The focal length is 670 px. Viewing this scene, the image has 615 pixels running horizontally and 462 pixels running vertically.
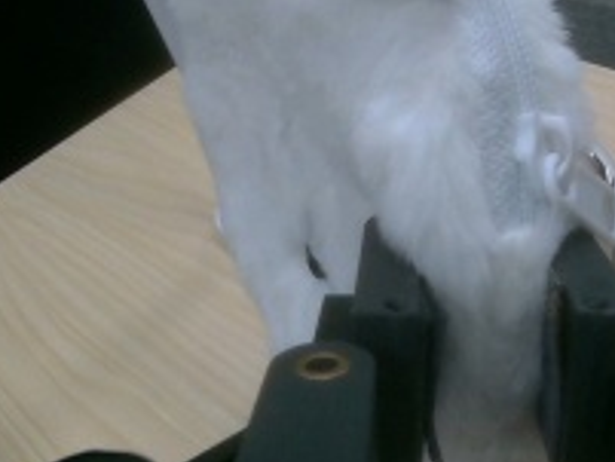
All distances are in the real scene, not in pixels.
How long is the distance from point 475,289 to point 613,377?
19 mm

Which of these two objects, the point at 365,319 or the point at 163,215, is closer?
the point at 365,319

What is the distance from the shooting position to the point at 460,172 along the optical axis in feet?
0.268

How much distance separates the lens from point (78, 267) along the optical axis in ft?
1.334

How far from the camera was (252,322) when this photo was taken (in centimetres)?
34.4

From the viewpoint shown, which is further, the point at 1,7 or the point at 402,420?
the point at 1,7

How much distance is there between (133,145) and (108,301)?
0.449 feet

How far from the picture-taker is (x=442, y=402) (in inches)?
3.55

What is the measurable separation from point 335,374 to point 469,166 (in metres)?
0.031

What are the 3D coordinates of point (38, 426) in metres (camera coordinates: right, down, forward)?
(-0.125, 0.092, 0.337)

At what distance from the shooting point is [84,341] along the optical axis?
1.201 feet

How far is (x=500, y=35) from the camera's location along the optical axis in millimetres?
79

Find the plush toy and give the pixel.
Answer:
[374, 78]

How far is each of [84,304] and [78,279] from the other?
0.84 inches

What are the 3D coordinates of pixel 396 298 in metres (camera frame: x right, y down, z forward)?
(0.011, 0.008, 0.080)

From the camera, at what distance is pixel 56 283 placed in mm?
403

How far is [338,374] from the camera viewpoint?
0.069 m

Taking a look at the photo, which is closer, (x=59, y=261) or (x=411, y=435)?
(x=411, y=435)
